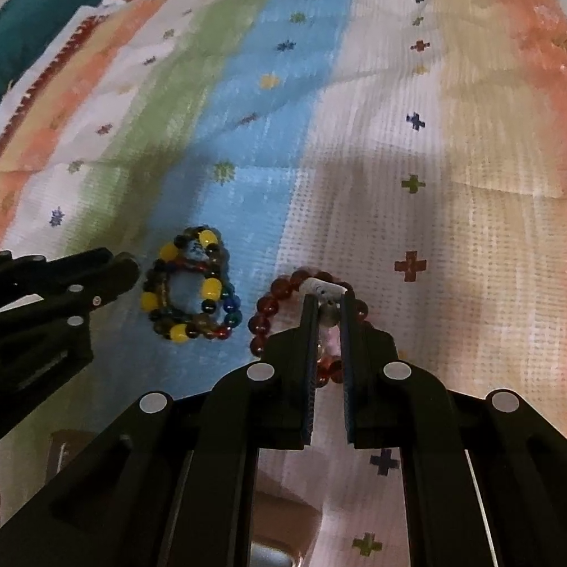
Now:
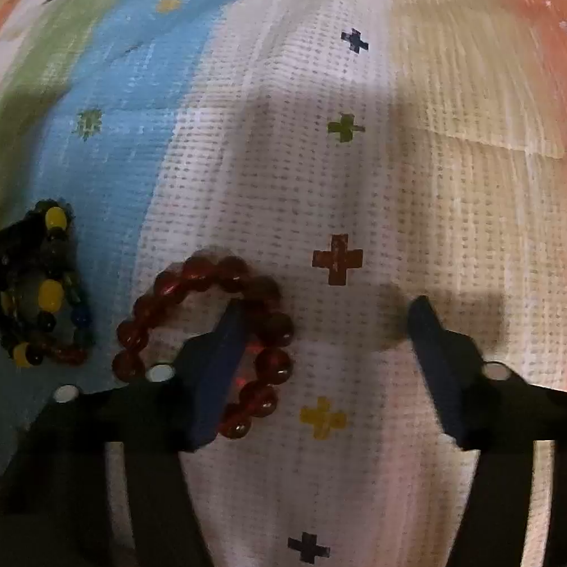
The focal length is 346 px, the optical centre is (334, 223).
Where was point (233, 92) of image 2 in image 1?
[336, 159]
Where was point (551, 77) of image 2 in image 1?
[557, 135]
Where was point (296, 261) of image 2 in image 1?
[384, 267]
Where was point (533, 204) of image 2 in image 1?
[537, 230]
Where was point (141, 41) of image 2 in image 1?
[255, 112]
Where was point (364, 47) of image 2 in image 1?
[422, 126]
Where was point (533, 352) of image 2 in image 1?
[536, 327]
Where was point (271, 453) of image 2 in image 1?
hidden
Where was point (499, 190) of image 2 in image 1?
[513, 222]
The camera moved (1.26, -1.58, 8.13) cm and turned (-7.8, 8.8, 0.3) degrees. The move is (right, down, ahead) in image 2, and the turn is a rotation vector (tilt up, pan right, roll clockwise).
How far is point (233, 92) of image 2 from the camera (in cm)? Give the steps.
In image 1: (336, 159)
Lens distortion: too large to triangulate
Depth ≈ 15.2 cm
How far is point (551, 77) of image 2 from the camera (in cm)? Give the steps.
In image 1: (557, 135)
Lens distortion: too large to triangulate
Depth ≈ 17.1 cm
